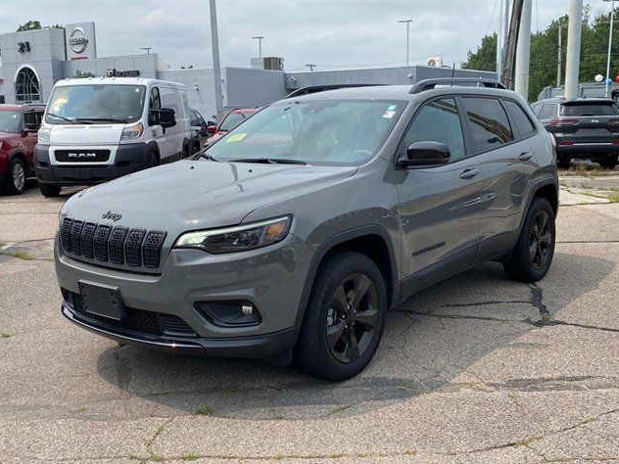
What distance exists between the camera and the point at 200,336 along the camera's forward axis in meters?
3.53

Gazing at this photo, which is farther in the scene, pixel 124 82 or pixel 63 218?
pixel 124 82

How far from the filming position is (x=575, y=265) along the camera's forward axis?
22.4ft

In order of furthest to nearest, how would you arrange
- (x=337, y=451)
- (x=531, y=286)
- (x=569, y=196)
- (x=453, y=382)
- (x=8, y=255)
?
(x=569, y=196) > (x=8, y=255) > (x=531, y=286) > (x=453, y=382) > (x=337, y=451)

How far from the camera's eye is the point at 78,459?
322cm

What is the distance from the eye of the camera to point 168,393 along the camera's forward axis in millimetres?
3920

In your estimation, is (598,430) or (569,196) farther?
(569,196)

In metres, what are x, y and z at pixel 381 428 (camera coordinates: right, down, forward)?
(0.38, 1.02, 3.46)

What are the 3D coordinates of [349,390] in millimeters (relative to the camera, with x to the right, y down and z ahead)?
(233, 930, 3905)

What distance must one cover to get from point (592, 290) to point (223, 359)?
3.47 m

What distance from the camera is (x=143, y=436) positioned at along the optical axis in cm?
342

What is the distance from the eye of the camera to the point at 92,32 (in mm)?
41893

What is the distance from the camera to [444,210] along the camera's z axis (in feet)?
15.5

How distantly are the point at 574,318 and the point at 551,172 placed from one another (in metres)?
1.74

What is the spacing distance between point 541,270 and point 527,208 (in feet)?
2.25

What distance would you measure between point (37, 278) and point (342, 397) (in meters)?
4.03

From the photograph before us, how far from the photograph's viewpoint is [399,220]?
4.30 metres

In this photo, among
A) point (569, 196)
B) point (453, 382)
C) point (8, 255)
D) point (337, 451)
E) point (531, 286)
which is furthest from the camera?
point (569, 196)

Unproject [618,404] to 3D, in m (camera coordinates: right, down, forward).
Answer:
(1.72, 0.96, 3.69)

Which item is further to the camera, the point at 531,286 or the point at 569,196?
the point at 569,196

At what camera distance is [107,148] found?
37.8ft

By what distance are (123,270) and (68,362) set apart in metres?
1.14

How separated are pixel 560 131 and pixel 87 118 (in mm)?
10925
